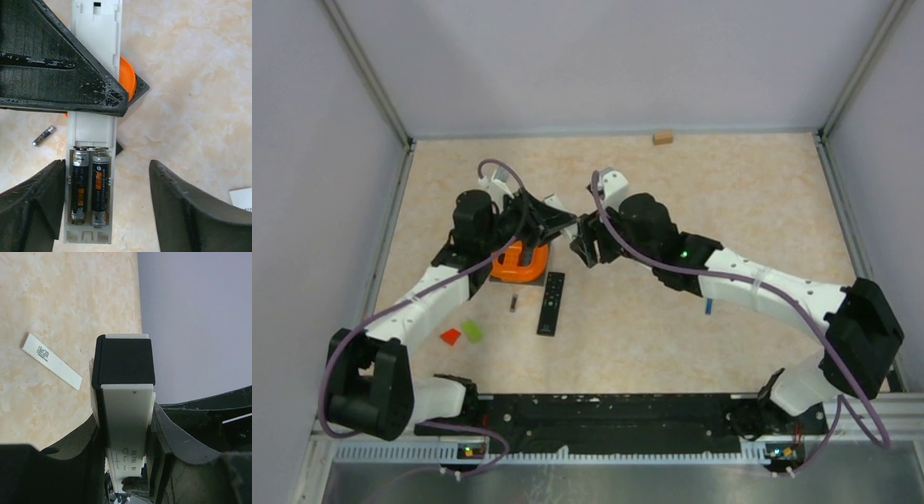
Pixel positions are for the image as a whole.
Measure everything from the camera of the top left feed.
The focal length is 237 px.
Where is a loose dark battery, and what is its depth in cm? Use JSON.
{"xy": [44, 135], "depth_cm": 38.0}
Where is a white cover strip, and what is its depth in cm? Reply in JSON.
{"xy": [244, 199], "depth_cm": 30.0}
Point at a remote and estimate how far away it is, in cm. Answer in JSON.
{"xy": [91, 125], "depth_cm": 13.6}
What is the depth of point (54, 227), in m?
0.117
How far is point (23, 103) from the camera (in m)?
0.115
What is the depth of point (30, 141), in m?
0.391
